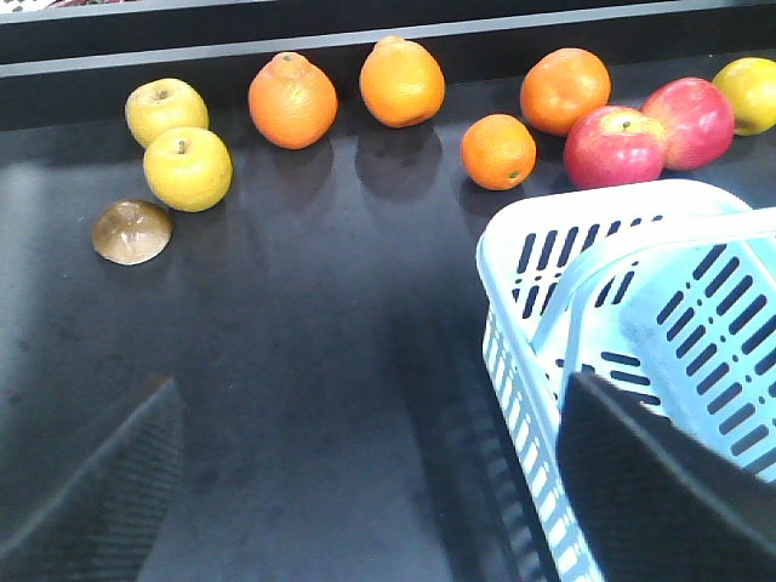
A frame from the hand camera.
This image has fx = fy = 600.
The segment joining the apple at column 694, row 112 and the basket at column 639, row 285 has a length of 8.0 inches.
The real width of the apple at column 694, row 112 is roughly 2.7 inches.
Between the apple at column 694, row 112 and the basket at column 639, row 285, the one closer to the camera is the basket.
